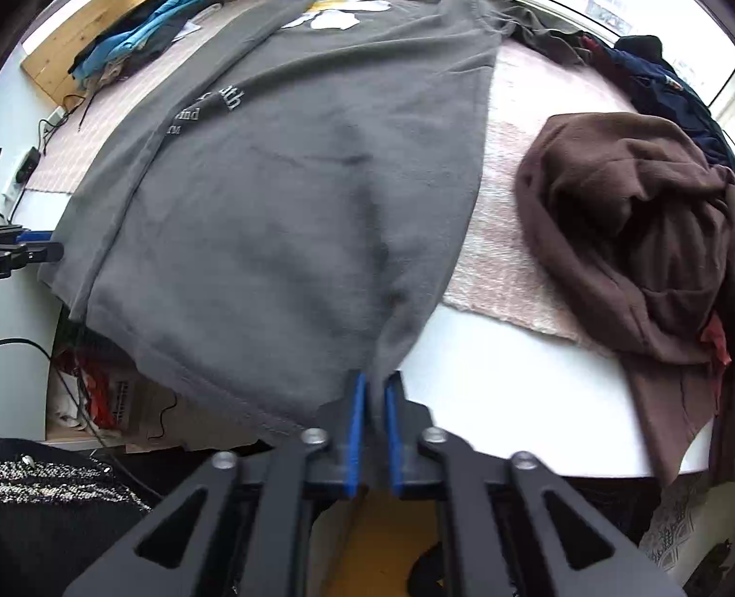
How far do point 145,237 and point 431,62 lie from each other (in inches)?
10.19

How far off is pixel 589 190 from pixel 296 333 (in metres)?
0.15

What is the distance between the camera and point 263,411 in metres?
0.12

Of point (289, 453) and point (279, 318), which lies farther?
point (279, 318)

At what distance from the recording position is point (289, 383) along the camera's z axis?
0.410ft

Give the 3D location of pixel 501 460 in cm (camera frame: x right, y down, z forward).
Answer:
(3.7, 4.6, 6.8)

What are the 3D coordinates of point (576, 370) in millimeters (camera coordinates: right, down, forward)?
(95, 33, 108)

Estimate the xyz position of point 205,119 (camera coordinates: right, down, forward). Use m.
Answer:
(-0.139, -0.153, 0.189)

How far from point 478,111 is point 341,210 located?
0.12 metres

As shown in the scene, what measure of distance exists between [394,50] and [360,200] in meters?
0.17

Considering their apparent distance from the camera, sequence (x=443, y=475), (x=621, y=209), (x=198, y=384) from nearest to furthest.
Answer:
(x=443, y=475)
(x=621, y=209)
(x=198, y=384)

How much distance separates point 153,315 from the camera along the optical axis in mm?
137

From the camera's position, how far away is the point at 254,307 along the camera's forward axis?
14.0 centimetres

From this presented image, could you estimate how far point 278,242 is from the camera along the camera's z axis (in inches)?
5.79

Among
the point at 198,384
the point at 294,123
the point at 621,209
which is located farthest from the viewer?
the point at 294,123

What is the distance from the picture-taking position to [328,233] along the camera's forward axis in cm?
14.6

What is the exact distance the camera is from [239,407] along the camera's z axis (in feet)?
0.41

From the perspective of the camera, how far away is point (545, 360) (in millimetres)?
110

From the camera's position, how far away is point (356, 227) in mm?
145

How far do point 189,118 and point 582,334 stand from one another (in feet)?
1.05

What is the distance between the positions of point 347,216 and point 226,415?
0.12 m

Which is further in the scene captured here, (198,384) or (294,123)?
(294,123)

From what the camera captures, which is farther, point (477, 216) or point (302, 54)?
point (302, 54)
